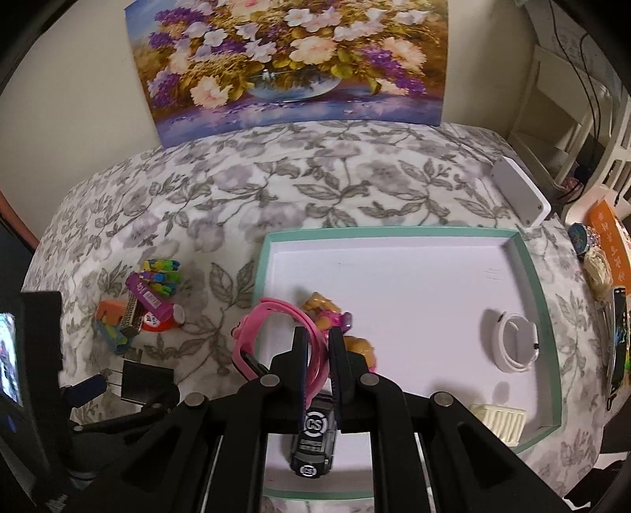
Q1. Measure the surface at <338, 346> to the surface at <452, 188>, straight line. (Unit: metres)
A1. Roughly 0.292 metres.

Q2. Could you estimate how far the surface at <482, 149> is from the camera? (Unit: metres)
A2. Roughly 0.328 metres.

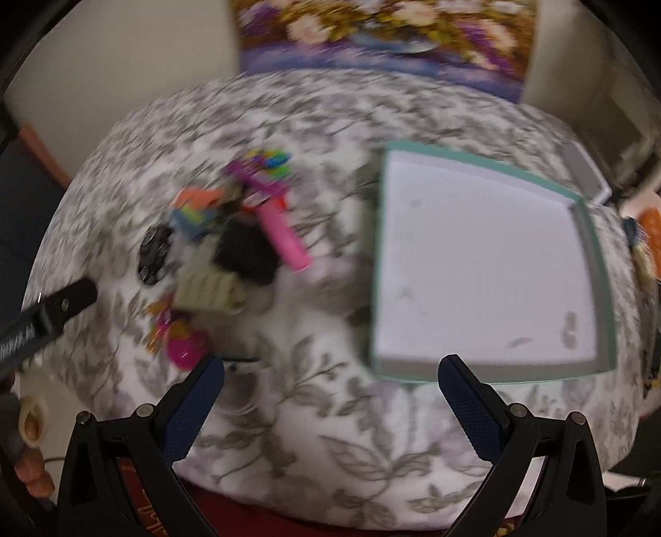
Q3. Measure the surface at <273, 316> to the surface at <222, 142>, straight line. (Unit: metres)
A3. Roughly 0.268 metres.

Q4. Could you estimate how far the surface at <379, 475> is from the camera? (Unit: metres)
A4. Roughly 0.153 metres.

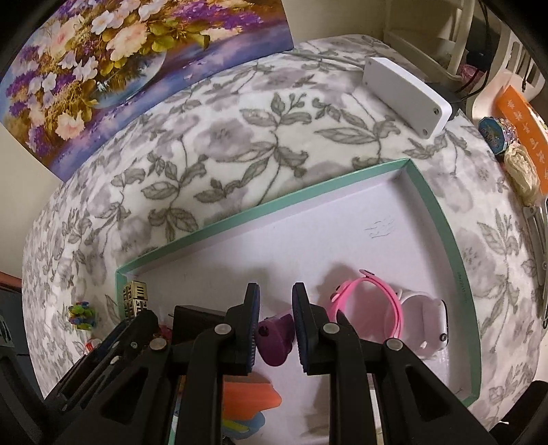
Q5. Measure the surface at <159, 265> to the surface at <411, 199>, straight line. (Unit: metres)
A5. Roughly 0.236 metres.

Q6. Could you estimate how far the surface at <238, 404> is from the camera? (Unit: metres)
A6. Roughly 0.103 metres.

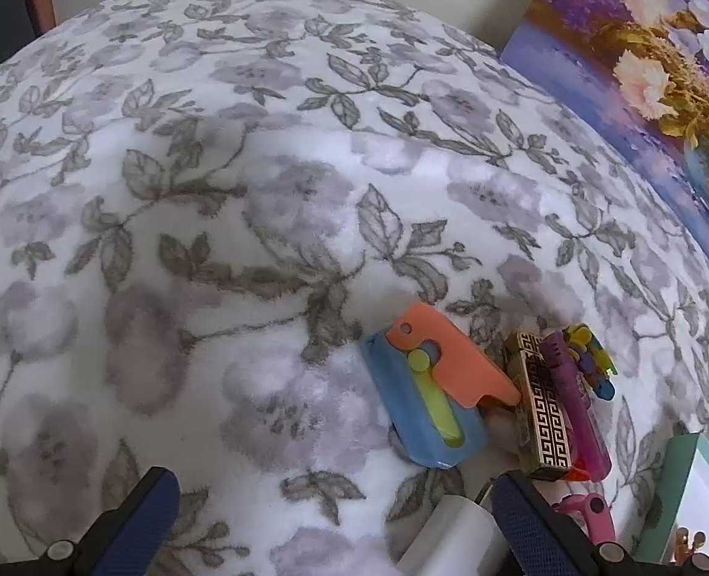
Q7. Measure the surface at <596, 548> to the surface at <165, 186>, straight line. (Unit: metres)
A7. Roughly 0.243 metres.

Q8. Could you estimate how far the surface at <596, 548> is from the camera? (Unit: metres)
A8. Roughly 0.057 metres.

